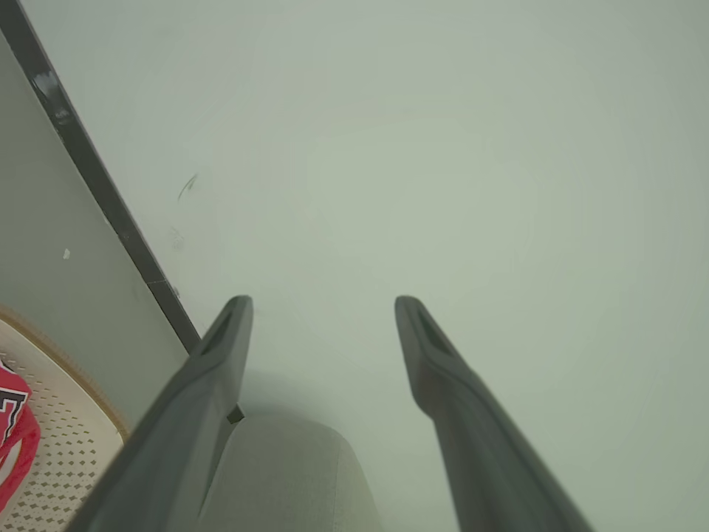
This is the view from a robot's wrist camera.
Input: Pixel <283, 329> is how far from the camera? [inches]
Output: 28.0 inches
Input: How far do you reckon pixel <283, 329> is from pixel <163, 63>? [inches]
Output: 19.2 inches
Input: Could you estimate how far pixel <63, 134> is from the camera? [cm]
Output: 50.4 centimetres
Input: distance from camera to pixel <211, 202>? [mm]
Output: 576 millimetres
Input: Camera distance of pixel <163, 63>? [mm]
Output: 468 millimetres
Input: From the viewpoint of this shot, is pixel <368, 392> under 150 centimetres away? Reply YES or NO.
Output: YES
